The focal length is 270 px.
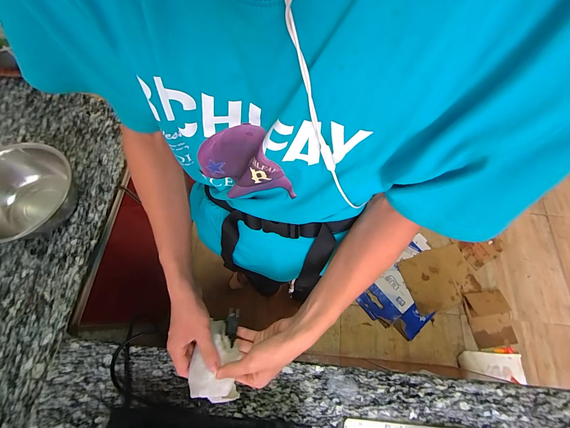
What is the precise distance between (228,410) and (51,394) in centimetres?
34.8

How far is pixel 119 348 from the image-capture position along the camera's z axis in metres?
0.550

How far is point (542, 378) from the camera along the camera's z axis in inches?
47.56

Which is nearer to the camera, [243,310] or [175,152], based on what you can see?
[175,152]

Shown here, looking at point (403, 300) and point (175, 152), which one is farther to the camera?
point (403, 300)

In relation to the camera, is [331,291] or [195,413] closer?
[331,291]

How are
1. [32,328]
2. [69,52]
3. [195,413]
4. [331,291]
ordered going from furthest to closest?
[32,328]
[195,413]
[331,291]
[69,52]

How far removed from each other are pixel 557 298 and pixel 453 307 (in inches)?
21.31

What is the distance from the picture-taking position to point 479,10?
0.138 meters

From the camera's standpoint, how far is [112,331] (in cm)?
86.3

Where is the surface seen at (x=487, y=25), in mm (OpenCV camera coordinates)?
(108, -101, 143)

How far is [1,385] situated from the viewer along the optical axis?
1.739 feet

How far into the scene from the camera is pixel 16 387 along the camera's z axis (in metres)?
0.527

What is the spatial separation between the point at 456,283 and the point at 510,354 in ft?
1.176

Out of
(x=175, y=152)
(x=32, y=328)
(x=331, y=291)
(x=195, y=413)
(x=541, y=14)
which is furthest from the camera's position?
(x=32, y=328)

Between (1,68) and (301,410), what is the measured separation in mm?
1201

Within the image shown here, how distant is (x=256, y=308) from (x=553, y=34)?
126.6 cm

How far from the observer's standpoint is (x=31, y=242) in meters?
0.629

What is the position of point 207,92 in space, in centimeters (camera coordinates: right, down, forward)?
(-6.2, -9.7, 21.2)

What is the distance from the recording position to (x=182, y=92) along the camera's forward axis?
21.3 cm

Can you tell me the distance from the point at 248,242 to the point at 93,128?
2.059 ft

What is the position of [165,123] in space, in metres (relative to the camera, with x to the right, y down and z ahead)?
(-0.115, -0.087, 0.256)

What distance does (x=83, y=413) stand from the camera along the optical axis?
0.513m
